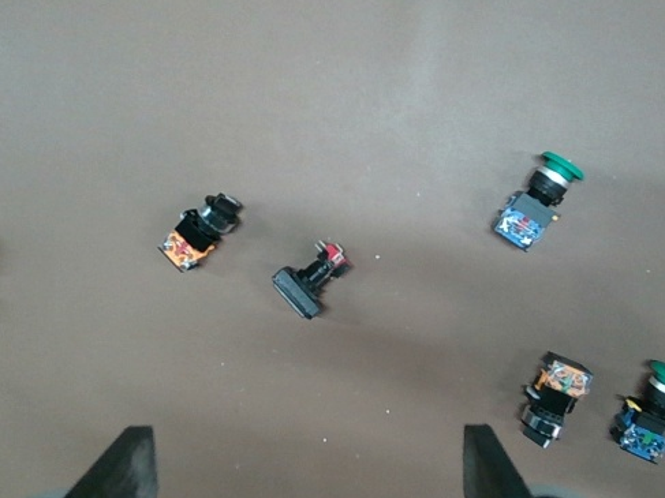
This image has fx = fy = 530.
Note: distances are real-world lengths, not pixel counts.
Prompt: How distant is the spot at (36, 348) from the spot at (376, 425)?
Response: Approx. 35.0 centimeters.

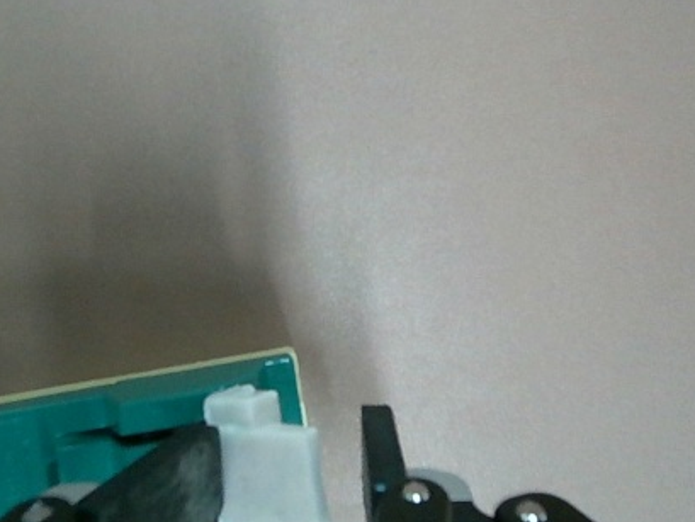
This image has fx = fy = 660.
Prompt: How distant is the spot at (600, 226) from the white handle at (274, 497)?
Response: Approx. 14.6 centimeters.

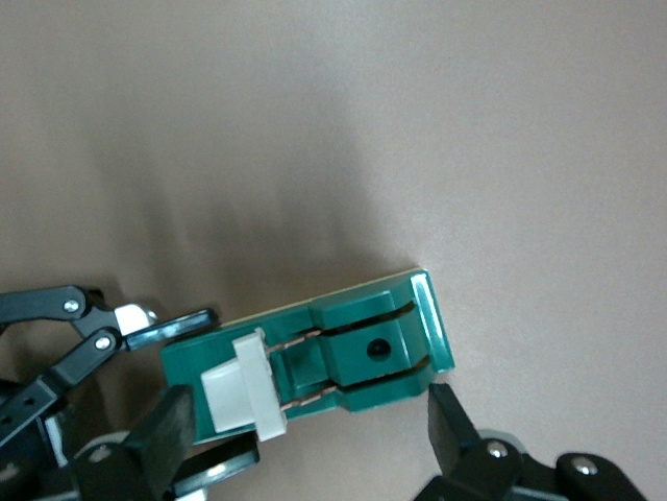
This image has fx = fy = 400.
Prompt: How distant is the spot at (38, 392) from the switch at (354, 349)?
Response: Approx. 12.0 centimeters.

